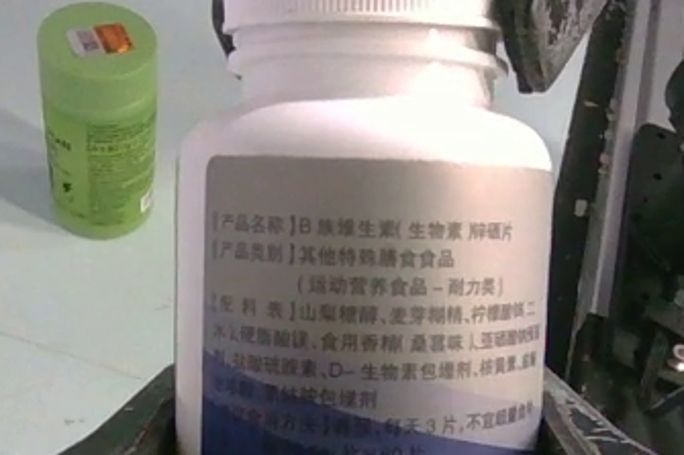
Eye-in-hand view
Query: What's the real length of the green bottle at 96,35, longest dimension? Use centimetres.
Result: 11.3 centimetres
Query: Quick check: width of the green bottle at 96,35? Use centimetres.
Result: 4.5 centimetres
